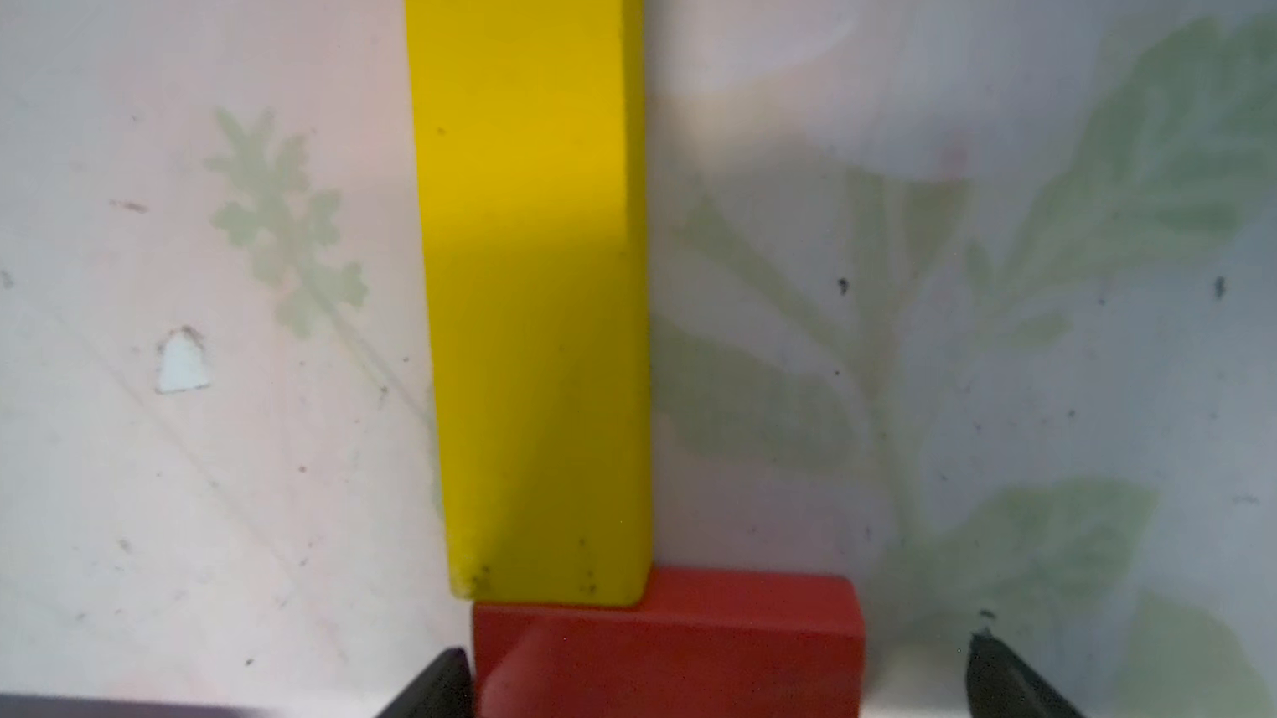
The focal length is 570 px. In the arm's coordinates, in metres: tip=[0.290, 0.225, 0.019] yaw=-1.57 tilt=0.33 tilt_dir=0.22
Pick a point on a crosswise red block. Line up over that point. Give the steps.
Crosswise red block: at (669, 694)
Spot straight below the gripper: (704, 661)
Error right in the picture ≈ -0.004 m
Error up in the picture ≈ 0.001 m
Picture right, in the arm's axes = (cos(yaw), sin(yaw)) = (cos(-1.57), sin(-1.57)) = (0.001, -1.000)
Picture up, in the arm's axes = (-sin(yaw), cos(yaw)) = (1.000, 0.001)
Move = error right · picture right + error up · picture up = -0.004 · (0.001, -1.000) + 0.001 · (1.000, 0.001) = (0.001, 0.004) m
New position = tip + move = (0.290, 0.225) + (0.001, 0.004) = (0.291, 0.229) m
Length of the move = √(0.001² + 0.004²) = 0.004 m
Already lined up (within 0.02 m)? 0.004 < 0.02, so yes
